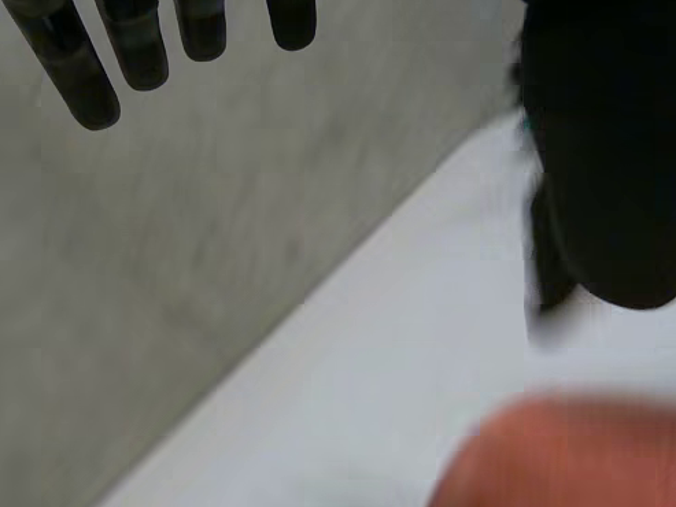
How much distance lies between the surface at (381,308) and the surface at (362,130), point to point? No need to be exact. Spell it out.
fourteen inches
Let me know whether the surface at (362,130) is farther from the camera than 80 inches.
nope
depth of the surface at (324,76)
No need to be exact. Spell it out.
thirty-two inches
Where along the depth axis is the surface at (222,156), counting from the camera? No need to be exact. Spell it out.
twenty-eight inches
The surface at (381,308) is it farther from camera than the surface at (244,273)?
nope
